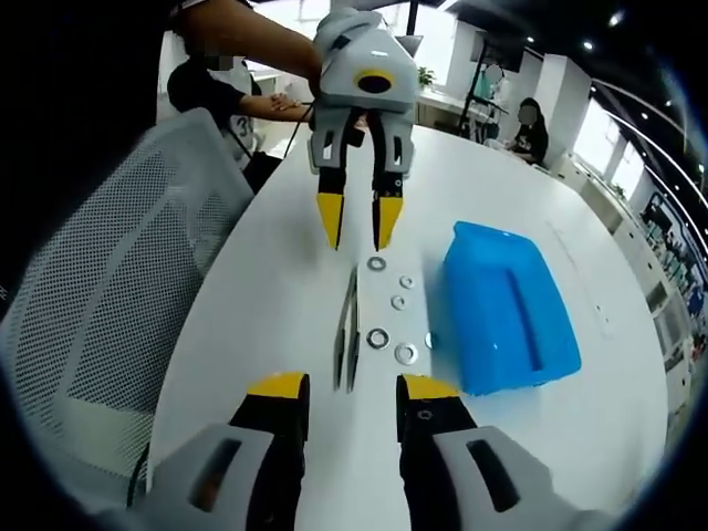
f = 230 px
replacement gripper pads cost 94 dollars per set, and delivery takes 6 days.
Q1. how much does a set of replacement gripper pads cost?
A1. 94 dollars

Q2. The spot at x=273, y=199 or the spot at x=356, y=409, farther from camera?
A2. the spot at x=273, y=199

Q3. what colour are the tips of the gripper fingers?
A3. the tips of the gripper fingers are yellow.

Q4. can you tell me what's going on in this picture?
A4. a fisheye view shows two grippers over a white table with some metal washers, a pair of tweezers and a plastic bin, with people sitting in the room behind.

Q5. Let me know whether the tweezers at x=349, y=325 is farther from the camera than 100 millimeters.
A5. yes

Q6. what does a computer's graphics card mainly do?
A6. it mainly handles the work of drawing images and video for the screen.

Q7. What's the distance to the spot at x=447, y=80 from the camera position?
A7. about 2616 millimeters

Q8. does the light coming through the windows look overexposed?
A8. yes, the windows are so bright they're mostly washed out to white.

